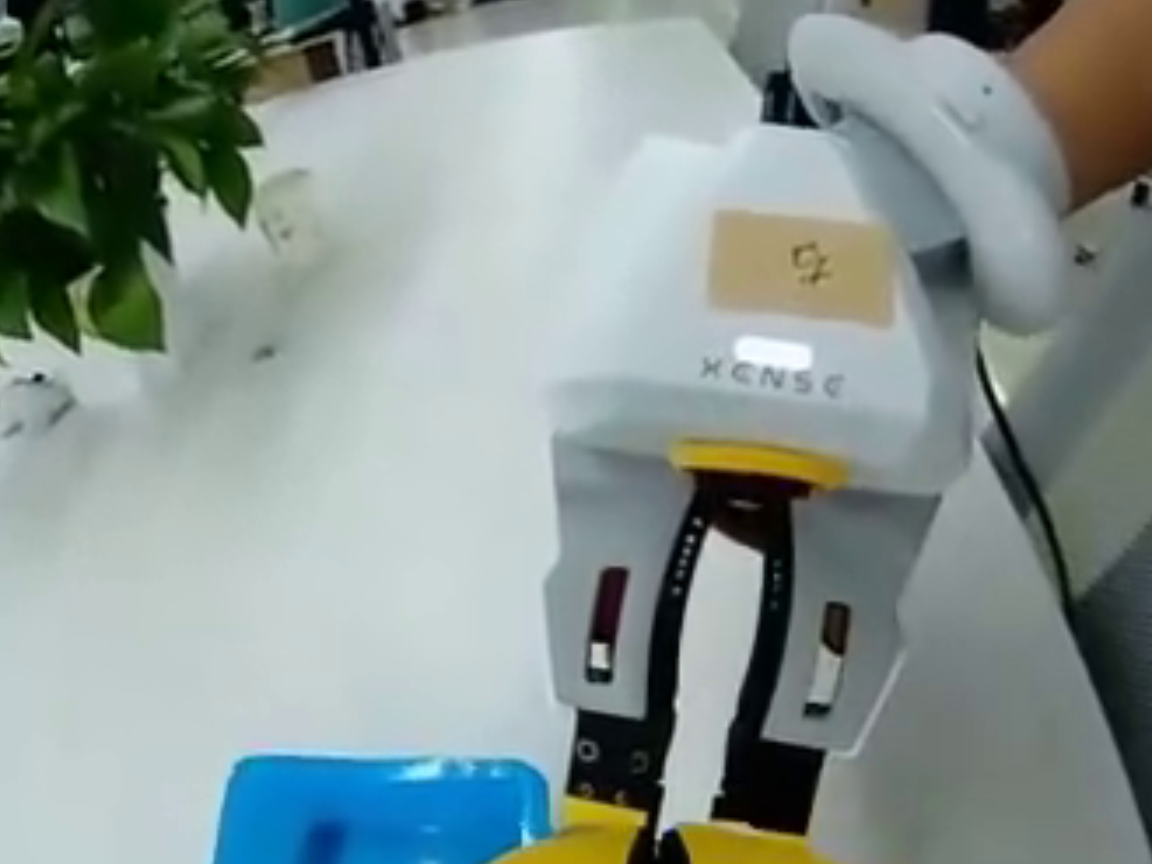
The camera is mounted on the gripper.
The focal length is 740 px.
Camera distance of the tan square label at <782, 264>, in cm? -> 9.5 centimetres
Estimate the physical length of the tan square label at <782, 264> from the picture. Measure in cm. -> 2.4 centimetres
